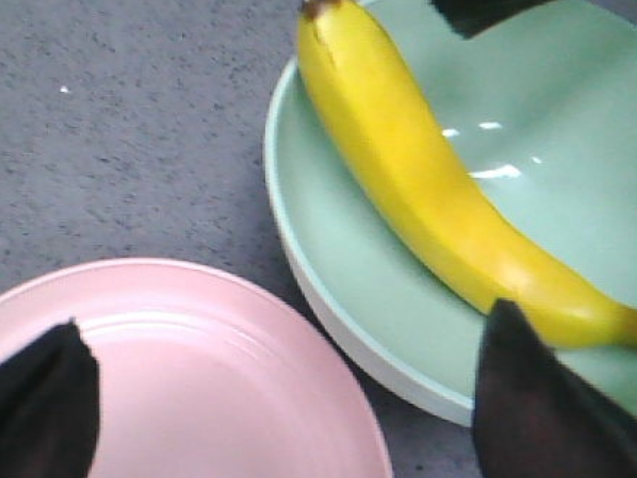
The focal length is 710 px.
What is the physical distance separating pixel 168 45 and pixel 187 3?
0.036m

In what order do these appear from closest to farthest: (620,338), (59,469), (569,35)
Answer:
(59,469), (620,338), (569,35)

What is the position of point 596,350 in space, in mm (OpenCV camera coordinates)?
(113, 45, 295)

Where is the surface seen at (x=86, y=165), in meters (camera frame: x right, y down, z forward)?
(-0.116, -0.037, 0.355)

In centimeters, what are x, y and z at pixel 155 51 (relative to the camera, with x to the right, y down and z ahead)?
(-9.2, -10.5, 39.7)

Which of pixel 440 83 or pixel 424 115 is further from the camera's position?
pixel 440 83

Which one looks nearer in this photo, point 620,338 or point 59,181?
point 620,338

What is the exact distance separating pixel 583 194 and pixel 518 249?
0.224 ft

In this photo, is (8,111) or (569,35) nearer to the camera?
(569,35)

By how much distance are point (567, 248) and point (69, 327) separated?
281 millimetres

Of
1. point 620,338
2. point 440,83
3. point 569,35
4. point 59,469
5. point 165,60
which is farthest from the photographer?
point 165,60

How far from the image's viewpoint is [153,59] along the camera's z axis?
39.5cm

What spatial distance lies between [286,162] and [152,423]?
0.120m

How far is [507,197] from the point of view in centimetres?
36.5

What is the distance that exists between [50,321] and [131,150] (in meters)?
0.103

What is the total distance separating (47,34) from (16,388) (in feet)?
1.153

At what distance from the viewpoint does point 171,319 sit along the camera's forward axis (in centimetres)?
31.0

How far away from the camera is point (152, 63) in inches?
15.47

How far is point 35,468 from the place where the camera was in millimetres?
92

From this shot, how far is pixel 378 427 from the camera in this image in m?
0.283

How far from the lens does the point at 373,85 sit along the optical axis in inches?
10.98

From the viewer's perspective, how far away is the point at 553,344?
0.298 meters

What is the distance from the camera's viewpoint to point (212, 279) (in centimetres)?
30.7
